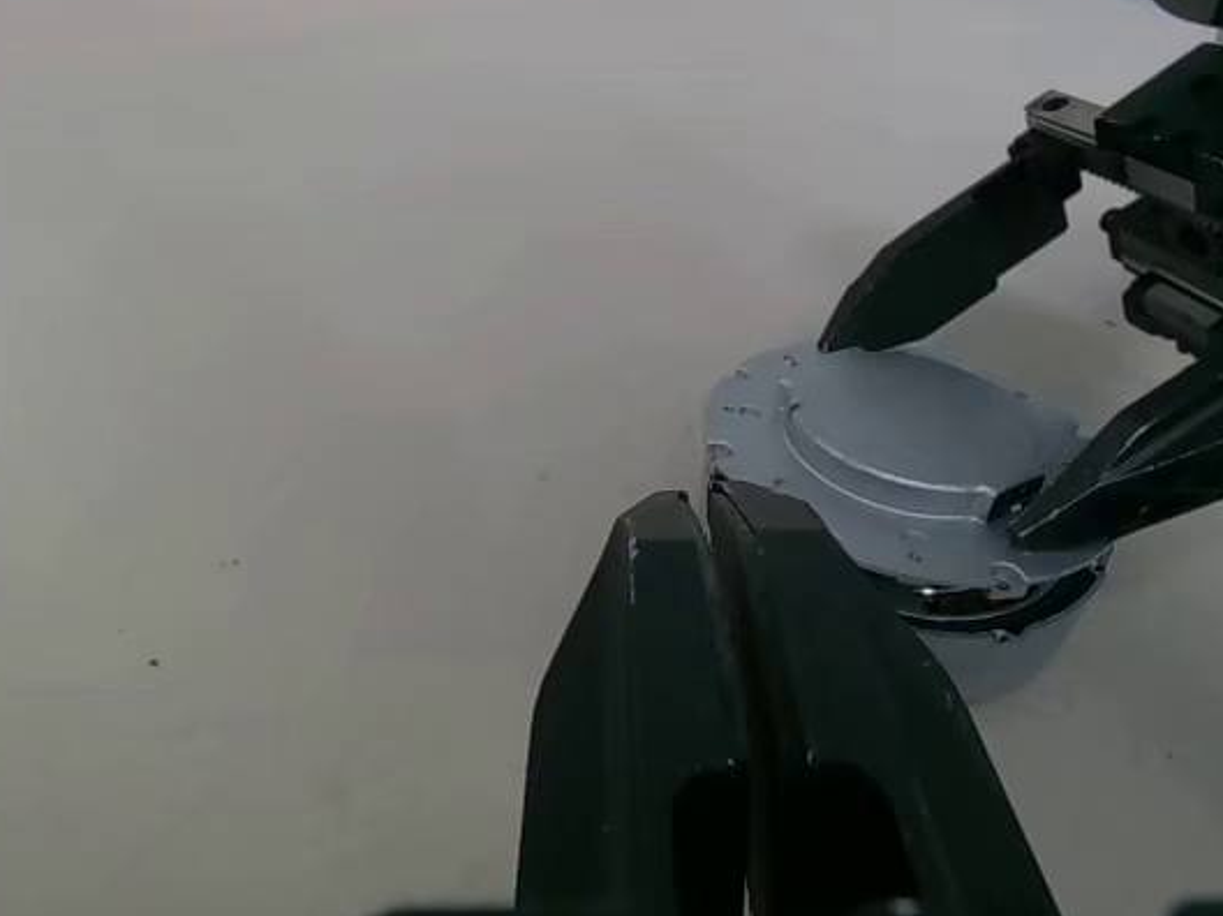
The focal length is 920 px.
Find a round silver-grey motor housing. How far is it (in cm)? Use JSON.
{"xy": [909, 452], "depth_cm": 18.5}
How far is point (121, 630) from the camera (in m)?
0.181
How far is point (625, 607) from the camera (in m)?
0.072
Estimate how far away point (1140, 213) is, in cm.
20.1
